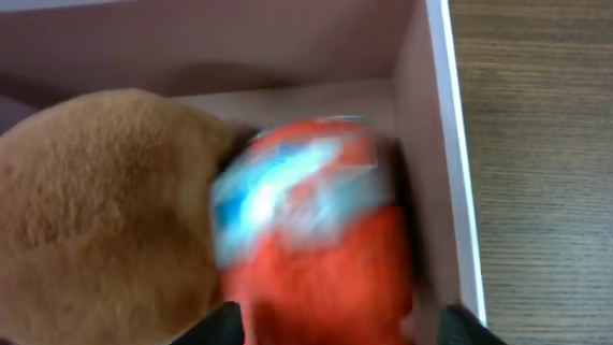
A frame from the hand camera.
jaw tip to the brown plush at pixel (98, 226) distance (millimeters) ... 78
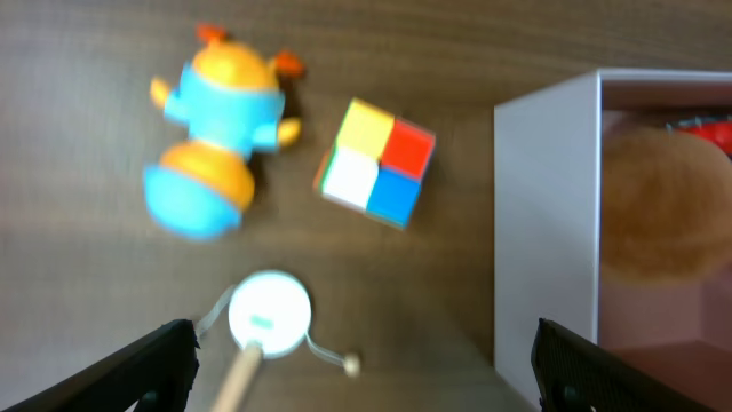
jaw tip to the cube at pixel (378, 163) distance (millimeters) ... 114
